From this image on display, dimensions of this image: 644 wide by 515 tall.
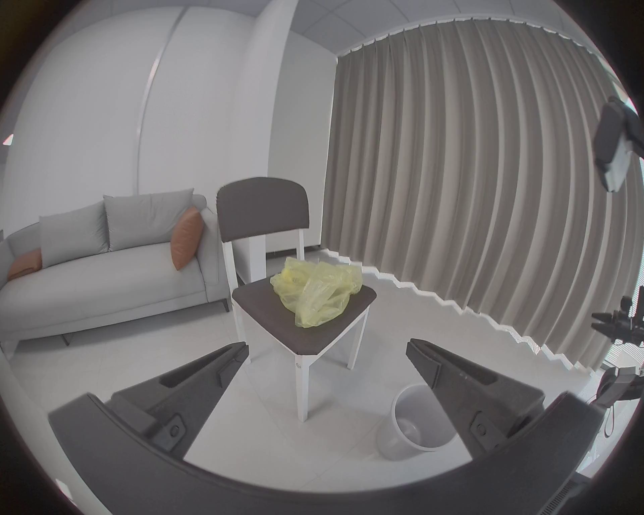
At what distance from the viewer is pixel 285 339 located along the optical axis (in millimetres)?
383

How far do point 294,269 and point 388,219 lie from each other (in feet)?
4.570

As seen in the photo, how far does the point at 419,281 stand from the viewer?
1.492m

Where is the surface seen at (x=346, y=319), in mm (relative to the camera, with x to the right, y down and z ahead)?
(66, 165, 452)

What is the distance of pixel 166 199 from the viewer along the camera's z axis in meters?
0.860

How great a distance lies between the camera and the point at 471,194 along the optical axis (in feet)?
3.358

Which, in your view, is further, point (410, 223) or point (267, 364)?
point (410, 223)

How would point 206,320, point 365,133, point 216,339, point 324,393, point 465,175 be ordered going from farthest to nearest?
point 365,133
point 465,175
point 206,320
point 216,339
point 324,393

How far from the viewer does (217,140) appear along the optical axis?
1181mm

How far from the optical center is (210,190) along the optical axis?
4.346ft

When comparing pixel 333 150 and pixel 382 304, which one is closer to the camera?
pixel 382 304

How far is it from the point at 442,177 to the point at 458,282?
0.888 m

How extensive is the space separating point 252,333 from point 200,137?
1618 millimetres

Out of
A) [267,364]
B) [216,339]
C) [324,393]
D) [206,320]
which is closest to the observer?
[324,393]

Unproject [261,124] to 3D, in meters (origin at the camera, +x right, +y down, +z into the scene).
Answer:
(-0.371, -0.812, 0.855)

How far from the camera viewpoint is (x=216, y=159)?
1260 millimetres

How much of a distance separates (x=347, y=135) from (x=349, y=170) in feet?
1.526

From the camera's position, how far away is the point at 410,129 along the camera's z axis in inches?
50.69

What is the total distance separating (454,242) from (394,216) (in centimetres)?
60.6

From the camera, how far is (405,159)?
1.400 metres

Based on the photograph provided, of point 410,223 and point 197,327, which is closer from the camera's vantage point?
point 197,327

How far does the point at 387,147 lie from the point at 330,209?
1030 millimetres

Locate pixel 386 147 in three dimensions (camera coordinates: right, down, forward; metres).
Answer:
(0.643, -1.112, 1.499)
